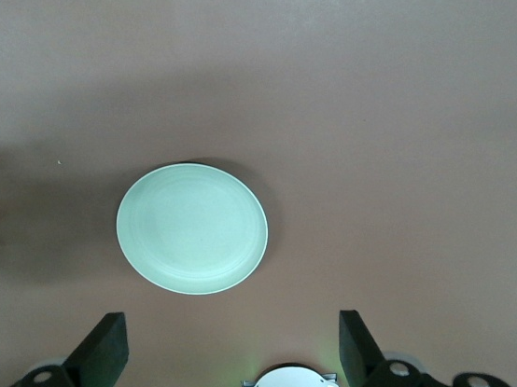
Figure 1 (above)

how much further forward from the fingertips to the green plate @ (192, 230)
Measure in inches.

Around 15.3 inches to go.

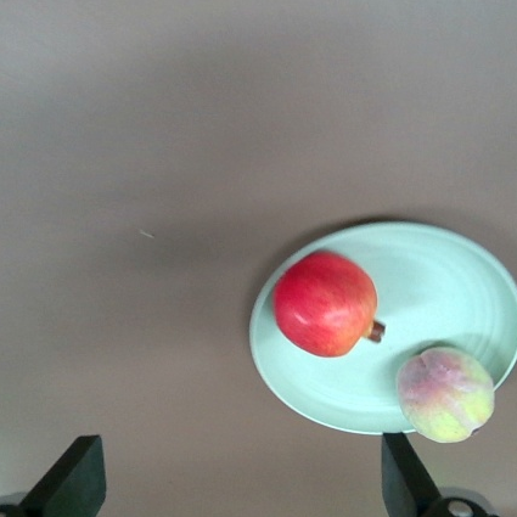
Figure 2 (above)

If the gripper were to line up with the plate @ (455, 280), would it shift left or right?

I'd say right.

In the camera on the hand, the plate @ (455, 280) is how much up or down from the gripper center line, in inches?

Roughly 1.0 inches up.

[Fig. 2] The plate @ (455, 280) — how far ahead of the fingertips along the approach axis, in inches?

8.6 inches from the fingertips.

